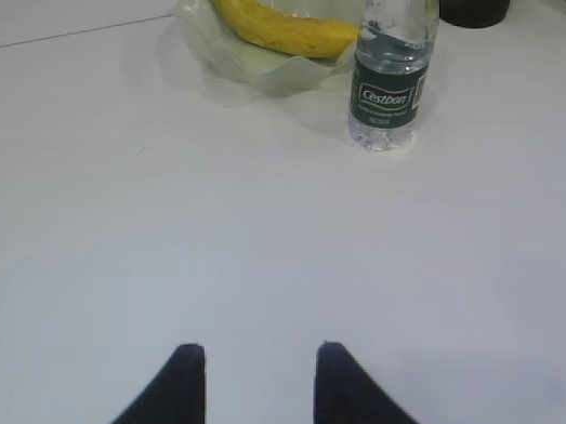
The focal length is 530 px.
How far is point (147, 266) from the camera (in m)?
0.42
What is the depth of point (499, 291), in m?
0.38
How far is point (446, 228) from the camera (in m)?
0.42
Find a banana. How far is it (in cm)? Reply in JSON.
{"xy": [260, 24], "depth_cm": 57.6}
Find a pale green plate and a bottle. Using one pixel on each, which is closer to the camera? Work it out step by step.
Pale green plate: pixel (272, 70), depth ~ 50.8 cm
Bottle: pixel (398, 27), depth ~ 39.5 cm
Comparison: 39.5 < 50.8
Answer: bottle
